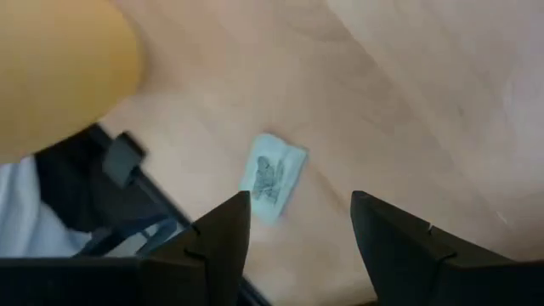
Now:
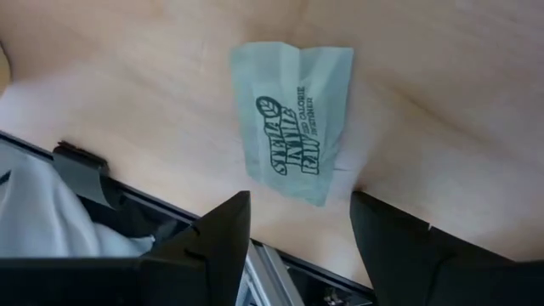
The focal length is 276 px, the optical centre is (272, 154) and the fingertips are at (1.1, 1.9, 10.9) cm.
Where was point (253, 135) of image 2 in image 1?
[250, 173]
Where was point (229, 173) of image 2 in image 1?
[224, 184]
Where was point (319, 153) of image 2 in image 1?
[278, 194]
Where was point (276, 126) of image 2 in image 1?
[262, 173]
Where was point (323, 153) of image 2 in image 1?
[280, 194]
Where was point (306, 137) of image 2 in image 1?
[275, 183]
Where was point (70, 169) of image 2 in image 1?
[119, 151]
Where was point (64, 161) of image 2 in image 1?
[120, 144]
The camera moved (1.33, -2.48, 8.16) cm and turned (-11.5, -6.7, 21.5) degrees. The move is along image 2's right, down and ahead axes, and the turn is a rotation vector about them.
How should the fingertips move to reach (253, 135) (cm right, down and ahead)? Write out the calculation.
Same point in image 1: (250, 173)
Lens distortion: small
With the camera's turn undone = (250, 173) rotated by (11.5, 6.7, -21.5) degrees = (280, 119)
Shift in x = 280 - 253 = 27 px
Pixels from centre = 280 - 272 = 8 px
Depth = (focal length * move right - pixels from centre * move ahead) / shift = (276 * 1.33 - 8 * 8.16) / 27 = (367.08 - 65.28) / 27 = 301.8 / 27 = 11.2 cm
Right of the camera = (x - centre x) * depth / focal length = (253 - 272) * 11.2 / 276 = -0.8 cm
Down from the camera = (y - centre y) * depth / focal length = (135 - 154) * 11.2 / 276 = -0.8 cm
From the fingertips = (right, down, depth) - fingertips = (-0.8, -0.8, 11.2) - (1.1, 1.9, 10.9) = (-1.9, -2.7, 0.3) cm
Between the fingers? no
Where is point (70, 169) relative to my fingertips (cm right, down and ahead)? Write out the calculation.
Same point in image 1: (119, 151)
Lens distortion: small
With the camera's turn undone = (119, 151) rotated by (11.5, 6.7, -21.5) degrees = (157, 146)
Shift in x = 157 - 70 = 87 px
Pixels from centre = 157 - 272 = -115 px
Depth = (focal length * move right - pixels from centre * move ahead) / shift = (276 * 1.33 - (-115) * 8.16) / 87 = (367.08 - (-938.4)) / 87 = 1305.48 / 87 = 15.0 cm
Right of the camera ~ -11.2 cm
Down from the camera ~ 0.9 cm
From the fingertips = (right, down, depth) - fingertips = (-11.2, 0.9, 15.0) - (1.1, 1.9, 10.9) = (-12.3, -1.0, 4.1) cm
Between the fingers? no
